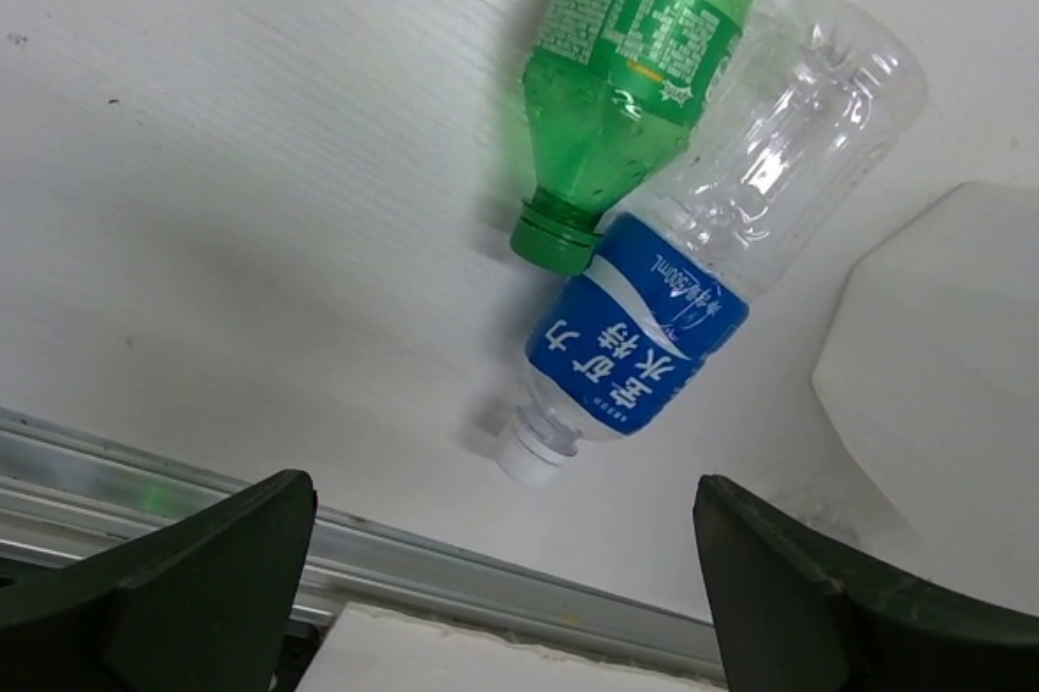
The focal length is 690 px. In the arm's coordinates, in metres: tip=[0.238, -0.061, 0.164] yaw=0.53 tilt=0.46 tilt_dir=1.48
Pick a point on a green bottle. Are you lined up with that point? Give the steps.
Green bottle: at (626, 72)
Where the gripper would land: (407, 270)
Gap right in the image ≈ 0.065 m
Gap up in the image ≈ 0.075 m
Image right, in the arm's axes = (cos(yaw), sin(yaw)) = (cos(0.53), sin(0.53)) = (0.863, 0.506)
Image up, in the arm's axes = (-sin(yaw), cos(yaw)) = (-0.506, 0.863)
Move = gap right × image right + gap up × image up = 0.065 × (0.863, 0.506) + 0.075 × (-0.506, 0.863) = (0.018, 0.098) m
Goal = tip + move = (0.238, -0.061) + (0.018, 0.098) = (0.256, 0.037) m
Length of the move = √(0.018² + 0.098²) = 0.100 m
Lined up (within 0.02 m)? 0.100 ≥ 0.02, so no
